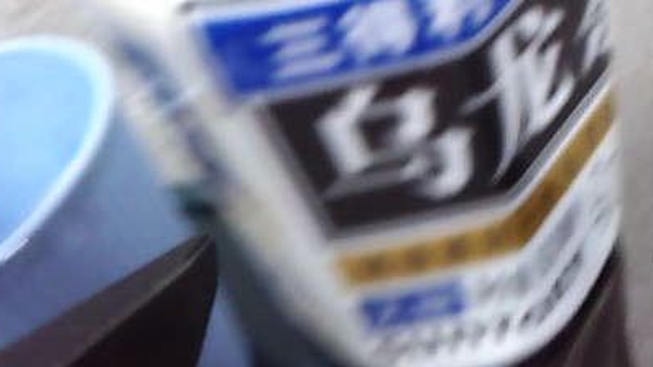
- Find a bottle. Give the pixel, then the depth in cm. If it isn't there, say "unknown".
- (393, 65), 7.3 centimetres
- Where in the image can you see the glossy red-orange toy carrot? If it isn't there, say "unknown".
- unknown
